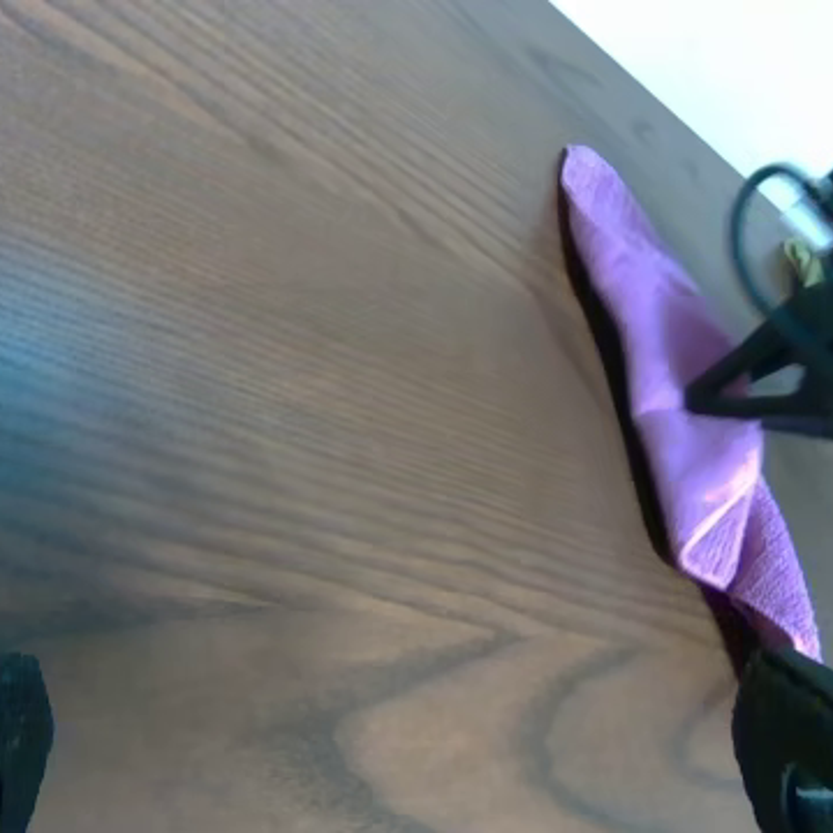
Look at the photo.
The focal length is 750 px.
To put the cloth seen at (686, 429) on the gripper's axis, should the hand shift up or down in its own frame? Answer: down
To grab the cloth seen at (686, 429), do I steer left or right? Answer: right
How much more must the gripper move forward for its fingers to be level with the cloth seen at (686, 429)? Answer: 27.2 cm
